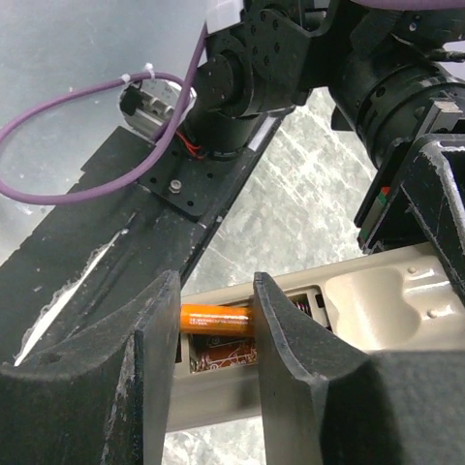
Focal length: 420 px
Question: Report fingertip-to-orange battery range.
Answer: 0.5 in.

